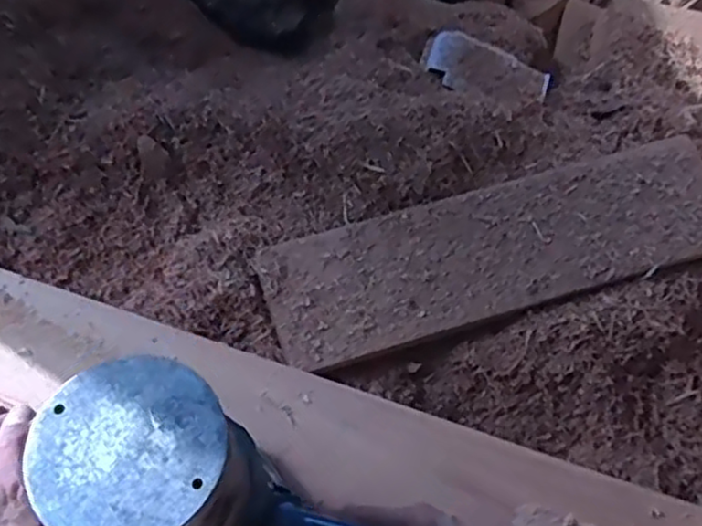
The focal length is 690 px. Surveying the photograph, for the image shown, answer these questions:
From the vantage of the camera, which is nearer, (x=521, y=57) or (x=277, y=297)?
(x=277, y=297)

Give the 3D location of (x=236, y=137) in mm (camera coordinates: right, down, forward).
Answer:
(-165, -180, 989)

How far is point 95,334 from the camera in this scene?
60.2 cm

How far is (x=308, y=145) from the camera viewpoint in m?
0.975

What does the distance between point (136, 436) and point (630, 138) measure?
974 mm

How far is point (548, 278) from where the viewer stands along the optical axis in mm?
922

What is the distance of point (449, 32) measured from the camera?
46.50 inches

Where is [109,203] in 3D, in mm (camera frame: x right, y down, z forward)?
(-352, -87, 999)

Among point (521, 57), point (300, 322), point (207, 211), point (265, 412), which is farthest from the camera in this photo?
point (521, 57)

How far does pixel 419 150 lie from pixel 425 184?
51mm

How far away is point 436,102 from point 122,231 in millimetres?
501

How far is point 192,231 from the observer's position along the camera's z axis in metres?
0.963

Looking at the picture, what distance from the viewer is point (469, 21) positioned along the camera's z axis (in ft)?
3.982

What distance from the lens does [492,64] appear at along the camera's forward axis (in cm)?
117.3

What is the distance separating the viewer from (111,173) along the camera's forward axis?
3.273 ft

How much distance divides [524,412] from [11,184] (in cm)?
80.7

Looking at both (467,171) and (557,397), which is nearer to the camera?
(557,397)

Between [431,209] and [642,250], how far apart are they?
0.953 ft

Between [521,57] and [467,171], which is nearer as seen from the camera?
[467,171]

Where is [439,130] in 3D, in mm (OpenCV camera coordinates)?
(128, -193, 1007)

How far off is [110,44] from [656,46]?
0.918 m

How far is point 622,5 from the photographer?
1.268 m

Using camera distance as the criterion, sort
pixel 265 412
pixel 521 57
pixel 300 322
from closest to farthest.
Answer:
pixel 265 412 < pixel 300 322 < pixel 521 57
